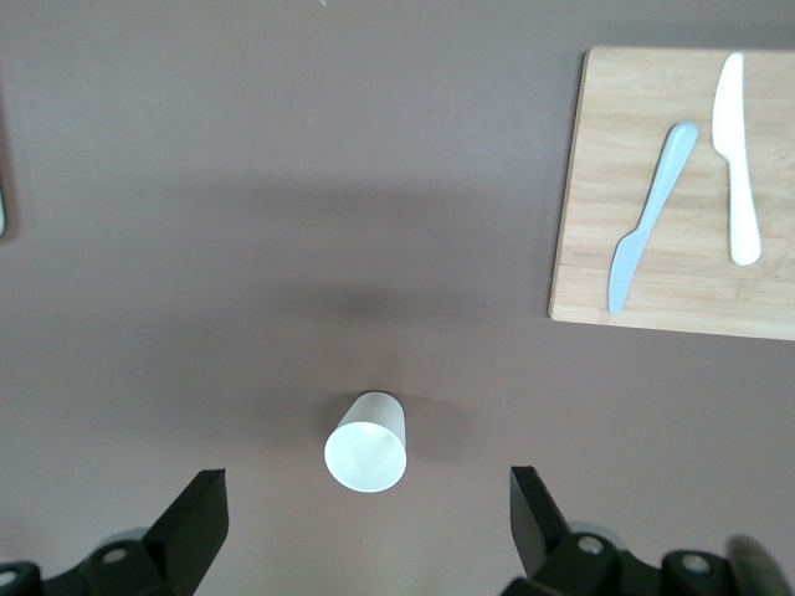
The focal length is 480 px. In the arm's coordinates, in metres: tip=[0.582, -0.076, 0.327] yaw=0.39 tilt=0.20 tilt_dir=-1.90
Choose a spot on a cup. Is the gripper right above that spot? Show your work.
Cup: pixel (365, 450)
Where the gripper would land: (429, 274)
Error right in the image ≈ -0.055 m
Error up in the image ≈ -0.154 m
Image right, in the arm's axes = (cos(yaw), sin(yaw)) = (cos(0.39), sin(0.39)) = (0.925, 0.380)
Image up, in the arm's axes = (-sin(yaw), cos(yaw)) = (-0.380, 0.925)
Move = error right × image right + error up × image up = -0.055 × (0.925, 0.380) + (-0.154) × (-0.380, 0.925) = (0.008, -0.163) m
Goal = tip + move = (0.582, -0.076) + (0.008, -0.163) = (0.590, -0.239) m
Length of the move = √(0.008² + (-0.163)²) = 0.163 m
Lined up (within 0.02 m)? 0.163 ≥ 0.02, so no
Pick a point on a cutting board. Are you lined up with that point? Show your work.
Cutting board: pixel (639, 92)
Where the gripper would land: (429, 274)
Error right in the image ≈ 0.177 m
Error up in the image ≈ 0.161 m
Image right, in the arm's axes = (cos(yaw), sin(yaw)) = (cos(0.39), sin(0.39)) = (0.925, 0.380)
Image up, in the arm's axes = (-sin(yaw), cos(yaw)) = (-0.380, 0.925)
Move = error right × image right + error up × image up = 0.177 × (0.925, 0.380) + 0.161 × (-0.380, 0.925) = (0.103, 0.216) m
Goal = tip + move = (0.582, -0.076) + (0.103, 0.216) = (0.685, 0.140) m
Length of the move = √(0.103² + 0.216²) = 0.239 m
Lined up (within 0.02 m)? 0.239 ≥ 0.02, so no
